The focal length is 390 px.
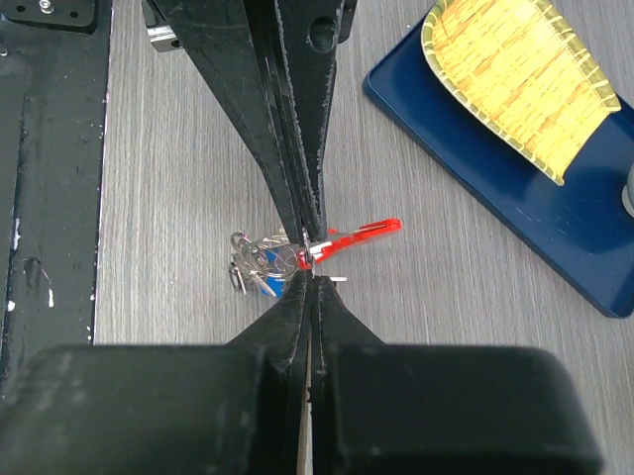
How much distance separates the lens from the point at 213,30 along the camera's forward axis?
95 mm

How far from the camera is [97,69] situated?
330 mm

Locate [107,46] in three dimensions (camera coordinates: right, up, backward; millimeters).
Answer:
(-184, 167, -335)

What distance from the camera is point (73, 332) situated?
296 mm

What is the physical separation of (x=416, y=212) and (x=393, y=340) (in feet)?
0.399

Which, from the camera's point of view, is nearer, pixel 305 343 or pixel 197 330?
pixel 305 343

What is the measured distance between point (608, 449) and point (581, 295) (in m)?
0.148

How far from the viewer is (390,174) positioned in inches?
14.58

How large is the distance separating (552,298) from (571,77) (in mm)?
232

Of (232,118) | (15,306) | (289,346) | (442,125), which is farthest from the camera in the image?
(442,125)

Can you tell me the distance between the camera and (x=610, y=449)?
14.63 inches

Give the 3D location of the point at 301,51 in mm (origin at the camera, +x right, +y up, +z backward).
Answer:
(-5, 50, -103)

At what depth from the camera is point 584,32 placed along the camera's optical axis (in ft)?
1.474

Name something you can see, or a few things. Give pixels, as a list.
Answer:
- keyring [265,260]

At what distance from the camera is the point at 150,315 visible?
0.309 m

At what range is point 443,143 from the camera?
0.384 meters

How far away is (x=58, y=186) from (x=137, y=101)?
3.77 inches

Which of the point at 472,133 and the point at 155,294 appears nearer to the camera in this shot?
the point at 155,294
